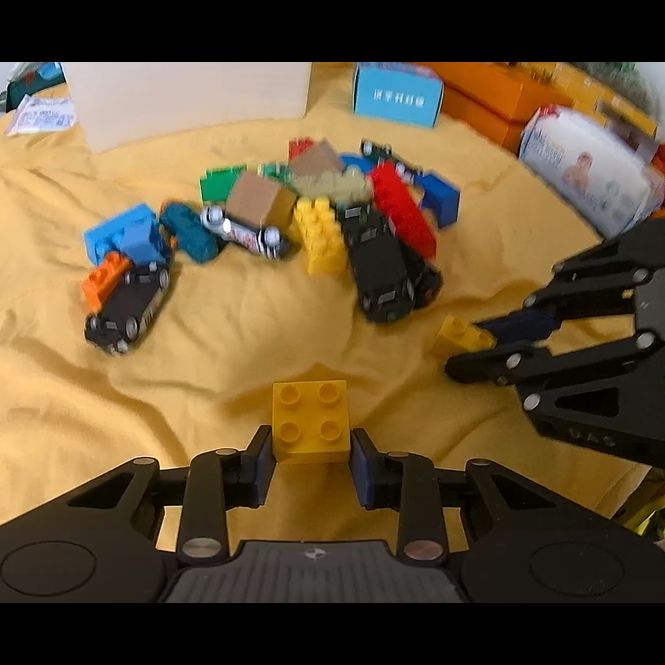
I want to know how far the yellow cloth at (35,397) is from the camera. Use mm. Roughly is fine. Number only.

146

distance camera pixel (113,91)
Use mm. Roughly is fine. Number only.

251

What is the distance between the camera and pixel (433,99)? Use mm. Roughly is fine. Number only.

356

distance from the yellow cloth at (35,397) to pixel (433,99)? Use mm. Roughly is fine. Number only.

452

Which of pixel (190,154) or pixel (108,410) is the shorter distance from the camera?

pixel (108,410)

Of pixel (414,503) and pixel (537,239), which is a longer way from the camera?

pixel (537,239)

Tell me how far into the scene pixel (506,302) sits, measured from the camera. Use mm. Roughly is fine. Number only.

223

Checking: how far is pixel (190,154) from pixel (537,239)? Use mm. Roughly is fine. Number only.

304

